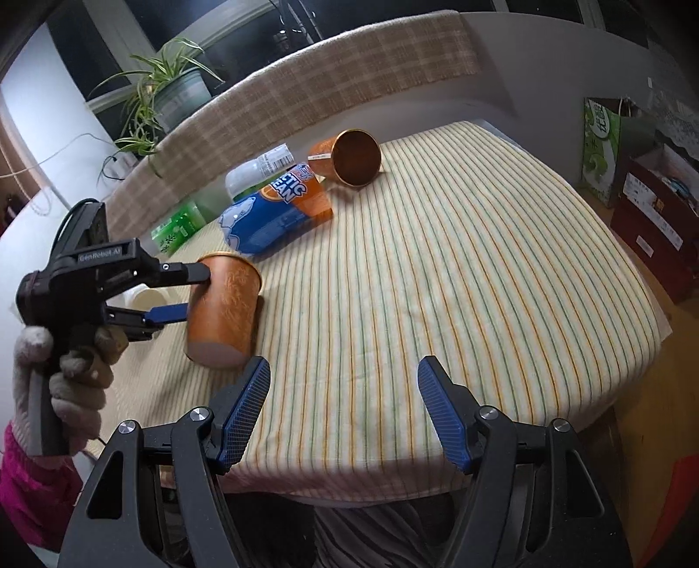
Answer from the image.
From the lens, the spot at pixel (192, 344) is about nineteen centimetres away.
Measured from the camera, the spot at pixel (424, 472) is thirteen centimetres away.
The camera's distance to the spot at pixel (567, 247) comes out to sixteen centimetres.
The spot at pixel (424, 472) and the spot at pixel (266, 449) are eleven centimetres apart.
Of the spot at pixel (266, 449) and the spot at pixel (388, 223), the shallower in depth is the spot at pixel (266, 449).
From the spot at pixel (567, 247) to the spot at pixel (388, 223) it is seventeen centimetres.
